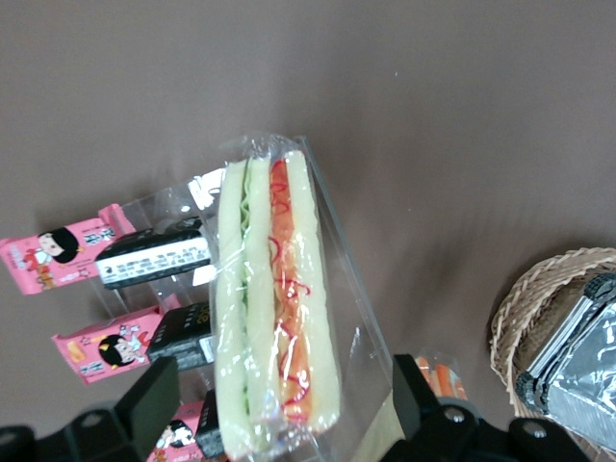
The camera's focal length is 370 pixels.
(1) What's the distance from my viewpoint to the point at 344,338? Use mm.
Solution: approximately 425 millimetres
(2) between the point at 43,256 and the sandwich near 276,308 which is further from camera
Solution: the point at 43,256
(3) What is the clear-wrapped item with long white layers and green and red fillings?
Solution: A packaged sandwich
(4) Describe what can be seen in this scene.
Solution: A sandwich in clear packaging lies on a plain greyish surface, next to small pink packets with cartoon faces and some black-wrapped items. A woven basket holding a shiny silver package is at the right edge. Dark gripper parts show along the bottom.
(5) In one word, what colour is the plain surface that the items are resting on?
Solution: Grey
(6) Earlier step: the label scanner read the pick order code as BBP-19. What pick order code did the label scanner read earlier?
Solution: BBP-19
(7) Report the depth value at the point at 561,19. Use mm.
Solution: approximately 351 millimetres
